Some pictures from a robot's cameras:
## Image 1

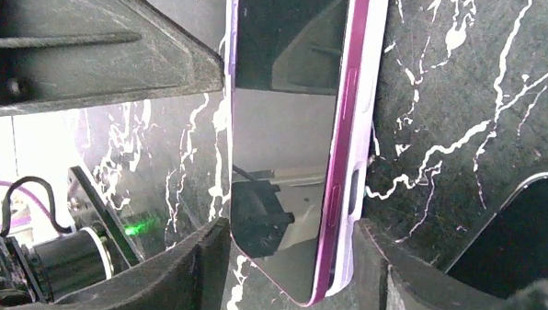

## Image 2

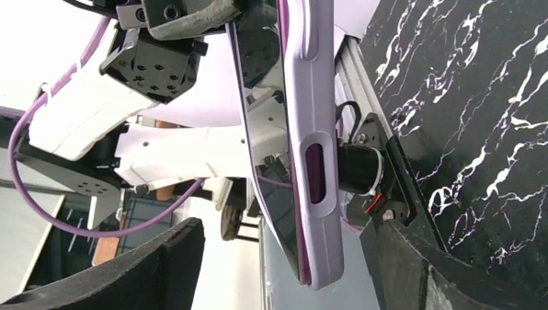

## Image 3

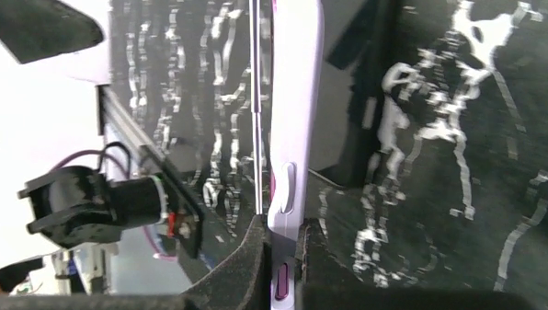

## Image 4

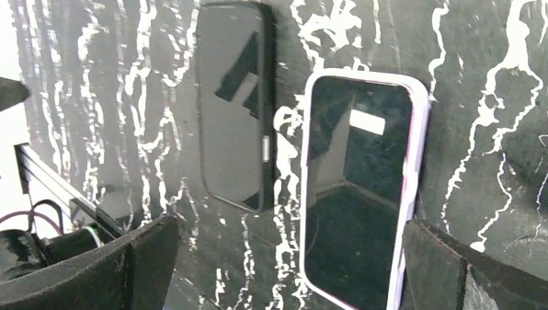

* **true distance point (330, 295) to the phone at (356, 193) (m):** 0.080
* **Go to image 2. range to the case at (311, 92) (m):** 0.095
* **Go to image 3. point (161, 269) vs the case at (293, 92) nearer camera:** case at (293, 92)
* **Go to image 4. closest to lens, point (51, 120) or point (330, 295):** point (330, 295)
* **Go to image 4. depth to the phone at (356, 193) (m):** 0.233
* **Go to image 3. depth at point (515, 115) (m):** 0.169
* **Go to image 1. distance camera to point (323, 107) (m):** 0.147
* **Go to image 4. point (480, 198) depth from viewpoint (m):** 0.193
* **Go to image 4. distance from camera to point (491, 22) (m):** 0.177
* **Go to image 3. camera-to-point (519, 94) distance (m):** 0.167
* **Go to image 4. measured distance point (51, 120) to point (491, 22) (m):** 0.605
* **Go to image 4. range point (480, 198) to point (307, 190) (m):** 0.109
